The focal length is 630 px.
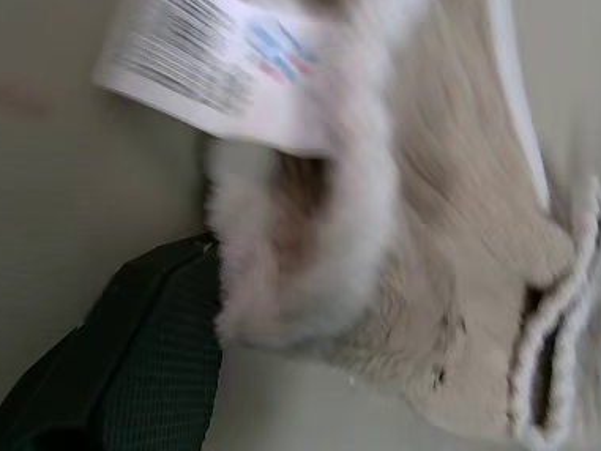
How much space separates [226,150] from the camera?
0.094 m

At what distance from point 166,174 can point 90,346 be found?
3.1 centimetres

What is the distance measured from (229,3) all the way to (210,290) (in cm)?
4.0

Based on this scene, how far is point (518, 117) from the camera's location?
157 millimetres

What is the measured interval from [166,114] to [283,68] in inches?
0.72

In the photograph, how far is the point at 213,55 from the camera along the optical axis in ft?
0.286

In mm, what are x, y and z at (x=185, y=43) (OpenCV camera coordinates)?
(-15, -24, 85)

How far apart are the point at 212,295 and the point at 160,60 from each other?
0.032 m

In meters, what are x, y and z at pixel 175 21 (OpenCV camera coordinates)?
(-0.016, -0.027, 0.083)

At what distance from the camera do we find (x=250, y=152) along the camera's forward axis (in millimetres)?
95

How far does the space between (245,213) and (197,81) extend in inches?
0.79

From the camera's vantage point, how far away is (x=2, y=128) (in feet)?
0.244

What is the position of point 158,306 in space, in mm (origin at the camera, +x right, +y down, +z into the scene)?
(-16, 9, 74)

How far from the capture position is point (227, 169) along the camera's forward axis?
0.094 m

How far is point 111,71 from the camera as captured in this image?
0.265 ft

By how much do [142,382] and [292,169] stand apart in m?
0.041

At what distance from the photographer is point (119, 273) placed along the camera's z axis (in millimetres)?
79

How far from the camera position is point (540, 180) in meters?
0.181
